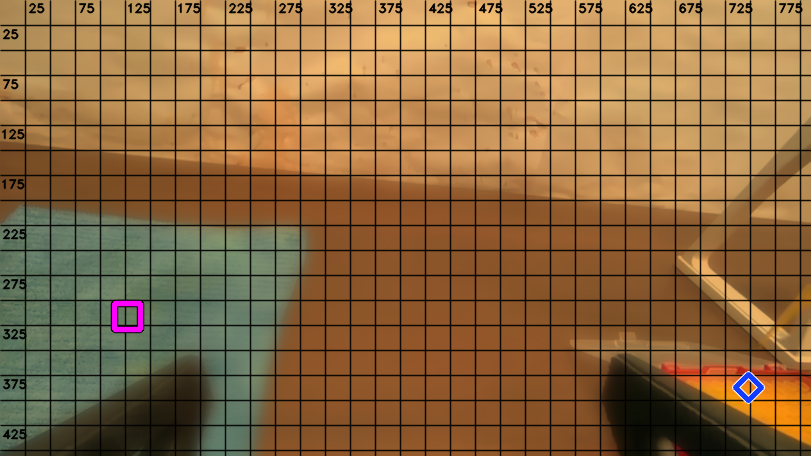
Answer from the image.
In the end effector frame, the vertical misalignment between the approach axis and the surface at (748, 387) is 13.7 cm down.
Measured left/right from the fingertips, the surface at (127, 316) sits 22.2 cm left.
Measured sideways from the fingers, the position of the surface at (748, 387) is 22.0 cm right.
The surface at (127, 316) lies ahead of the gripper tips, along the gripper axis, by 16.9 cm.
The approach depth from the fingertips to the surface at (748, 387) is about 13.5 cm.
